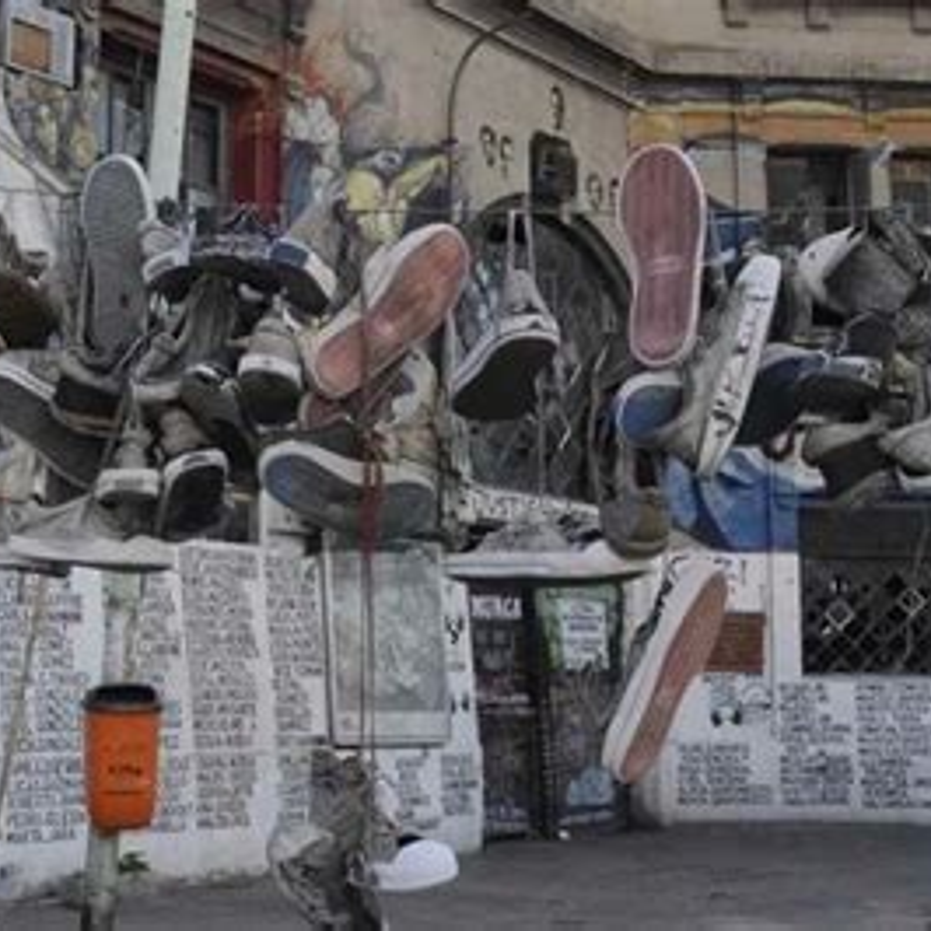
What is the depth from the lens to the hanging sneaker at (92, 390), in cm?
743.8
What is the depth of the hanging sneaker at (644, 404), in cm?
707.4
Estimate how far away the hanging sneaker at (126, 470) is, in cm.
729.7
